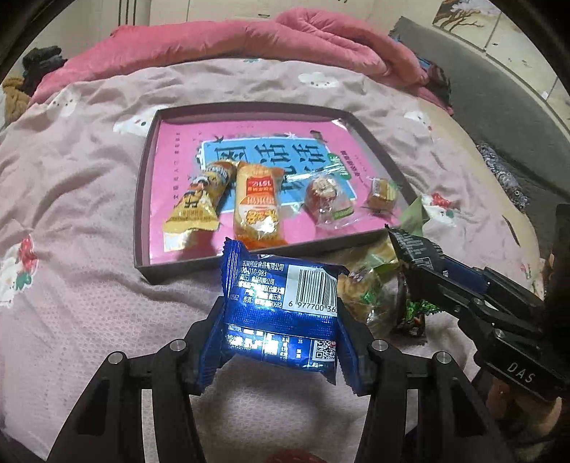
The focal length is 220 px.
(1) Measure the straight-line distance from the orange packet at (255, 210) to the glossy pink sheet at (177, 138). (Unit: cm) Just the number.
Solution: 16.4
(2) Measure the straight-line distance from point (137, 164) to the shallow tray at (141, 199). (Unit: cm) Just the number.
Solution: 6.9
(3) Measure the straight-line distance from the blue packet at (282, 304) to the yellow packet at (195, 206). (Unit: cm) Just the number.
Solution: 9.5
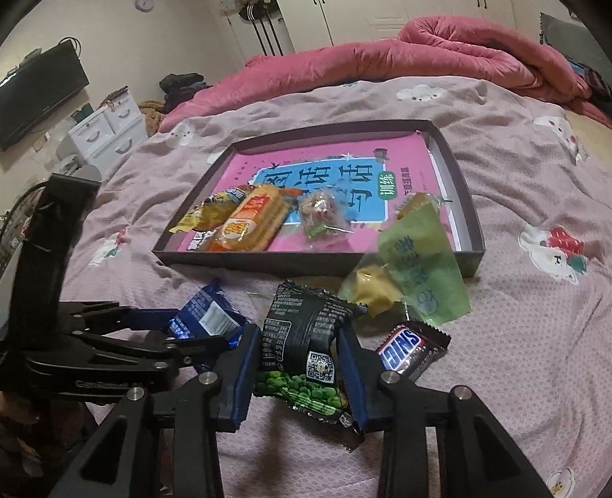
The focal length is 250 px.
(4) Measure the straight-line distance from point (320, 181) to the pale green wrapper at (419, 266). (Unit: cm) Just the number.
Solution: 16.3
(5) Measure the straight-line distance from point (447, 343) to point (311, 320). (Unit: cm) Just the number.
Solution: 8.6
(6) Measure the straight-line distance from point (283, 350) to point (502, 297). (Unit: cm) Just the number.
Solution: 15.2
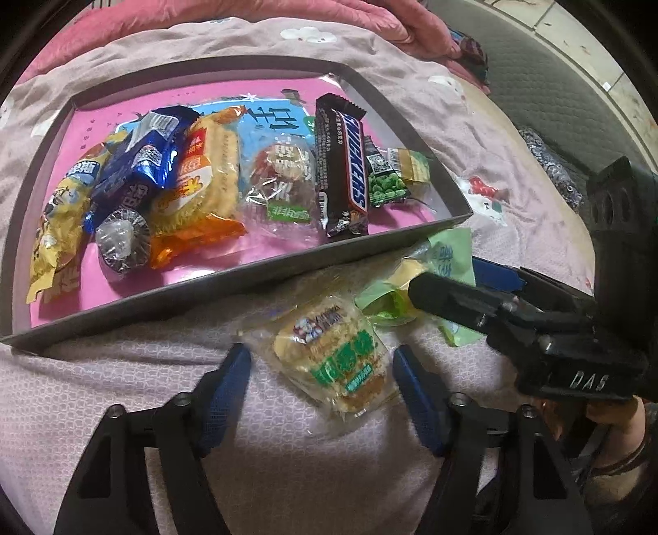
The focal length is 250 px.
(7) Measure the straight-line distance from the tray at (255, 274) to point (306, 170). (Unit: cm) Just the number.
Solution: 5.8
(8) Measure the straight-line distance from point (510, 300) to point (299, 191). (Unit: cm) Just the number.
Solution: 10.8
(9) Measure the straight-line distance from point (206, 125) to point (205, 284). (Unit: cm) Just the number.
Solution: 9.5
